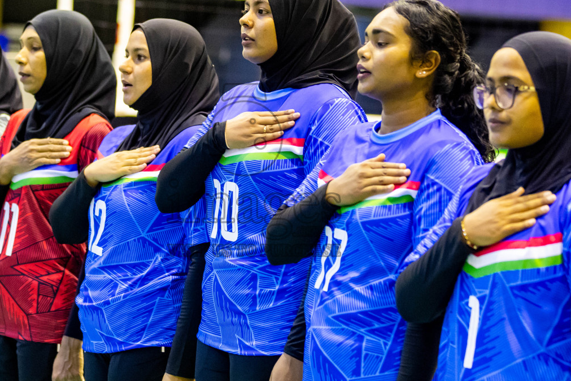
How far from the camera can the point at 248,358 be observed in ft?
14.8

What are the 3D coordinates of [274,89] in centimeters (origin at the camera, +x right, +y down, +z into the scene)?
(-3, -27, 487)

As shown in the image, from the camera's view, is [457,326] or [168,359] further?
[168,359]

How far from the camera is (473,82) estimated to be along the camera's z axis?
4.39 meters

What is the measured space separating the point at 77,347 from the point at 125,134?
28.6 inches

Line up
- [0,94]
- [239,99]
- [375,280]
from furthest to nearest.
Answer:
[0,94], [239,99], [375,280]

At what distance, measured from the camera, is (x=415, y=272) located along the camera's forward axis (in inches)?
145

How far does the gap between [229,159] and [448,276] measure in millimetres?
1248

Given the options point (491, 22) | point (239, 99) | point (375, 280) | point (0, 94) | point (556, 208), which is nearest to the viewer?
point (556, 208)

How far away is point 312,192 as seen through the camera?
4.38m

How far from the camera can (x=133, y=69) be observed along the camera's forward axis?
5524 millimetres

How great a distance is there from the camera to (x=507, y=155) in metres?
3.69

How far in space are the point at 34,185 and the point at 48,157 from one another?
0.14m

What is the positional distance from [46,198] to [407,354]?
7.60 ft

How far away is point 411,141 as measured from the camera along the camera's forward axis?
4.11 metres

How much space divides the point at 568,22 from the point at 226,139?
57.0 feet

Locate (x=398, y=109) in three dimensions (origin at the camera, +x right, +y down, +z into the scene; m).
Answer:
(0.26, -0.19, 4.24)

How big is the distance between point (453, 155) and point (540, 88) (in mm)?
506

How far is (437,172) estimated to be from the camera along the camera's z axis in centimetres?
397

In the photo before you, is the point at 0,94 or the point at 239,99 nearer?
the point at 239,99

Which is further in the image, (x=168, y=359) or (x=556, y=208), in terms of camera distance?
(x=168, y=359)

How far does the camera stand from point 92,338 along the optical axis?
17.5 ft

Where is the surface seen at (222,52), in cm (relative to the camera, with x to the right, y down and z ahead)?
(-64, -140, 1840)
